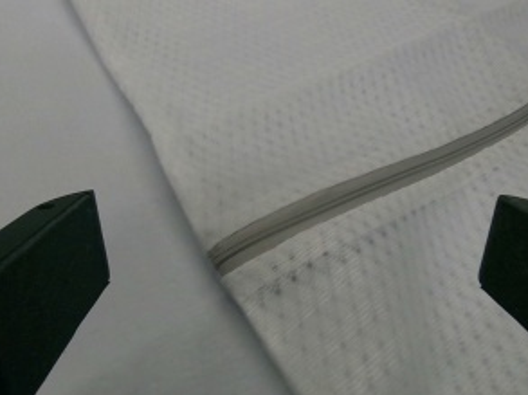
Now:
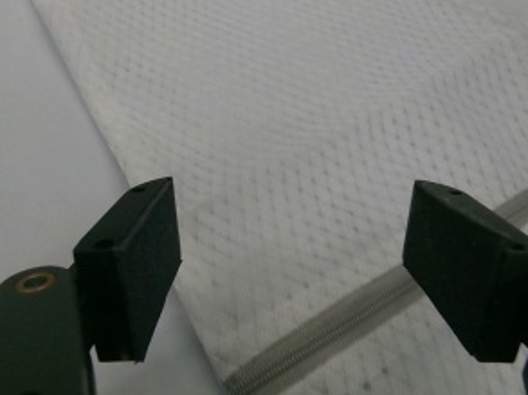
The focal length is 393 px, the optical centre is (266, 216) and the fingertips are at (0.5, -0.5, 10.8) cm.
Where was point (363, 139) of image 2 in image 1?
[334, 91]
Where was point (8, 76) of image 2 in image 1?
[31, 32]
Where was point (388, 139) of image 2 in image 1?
[355, 92]
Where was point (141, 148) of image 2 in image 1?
[147, 91]
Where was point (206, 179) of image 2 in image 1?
[201, 115]
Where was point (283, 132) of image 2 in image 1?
[267, 86]
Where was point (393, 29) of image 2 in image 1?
[366, 14]
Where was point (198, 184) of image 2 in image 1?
[195, 118]
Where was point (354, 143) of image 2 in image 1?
[327, 93]
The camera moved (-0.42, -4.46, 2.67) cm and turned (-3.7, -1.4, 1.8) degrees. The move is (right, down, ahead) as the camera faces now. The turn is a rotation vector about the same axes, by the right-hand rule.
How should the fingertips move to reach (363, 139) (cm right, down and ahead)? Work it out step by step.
In image 1: (334, 91)
Lens distortion: small
With the camera's turn undone = (334, 91) rotated by (3.7, 1.4, -1.8) degrees = (341, 59)
Parallax in y = 59 - 139 = -80 px
Pixels from centre = 59 - 216 = -157 px
Depth = (focal length × move down - pixels from centre × move ahead) / parallax = (393 × (-4.46) - (-157) × 2.67) / (-80) = (-1752.78 - (-419.19)) / (-80) = -1333.59 / (-80) = 16.7 cm
Right of the camera = (x - centre x) × depth / focal length = (363 - 266) × 16.7 / 393 = 4.1 cm
Down from the camera = (y - centre y) × depth / focal length = (139 - 216) × 16.7 / 393 = -3.3 cm
From the fingertips = (right, down, depth) - fingertips = (4.1, -3.3, 16.7) - (0.5, -0.5, 10.8) = (3.6, -2.8, 5.9) cm
Between the fingers? no
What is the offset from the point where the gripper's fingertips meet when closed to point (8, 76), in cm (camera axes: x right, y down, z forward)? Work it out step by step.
In image 1: (31, 32)
Lens distortion: small
With the camera's turn undone = (31, 32) rotated by (3.7, 1.4, -1.8) degrees = (30, 11)
Parallax in y = 11 - 76 = -65 px
Pixels from centre = 11 - 216 = -205 px
Depth = (focal length × move down - pixels from centre × move ahead) / parallax = (393 × (-4.46) - (-205) × 2.67) / (-65) = (-1752.78 - (-547.35)) / (-65) = -1205.43 / (-65) = 18.5 cm
Right of the camera ≈ -12.3 cm
Down from the camera ≈ -6.7 cm
From the fingertips = (right, down, depth) - fingertips = (-12.3, -6.7, 18.5) - (0.5, -0.5, 10.8) = (-12.8, -6.2, 7.7) cm
Between the fingers? no
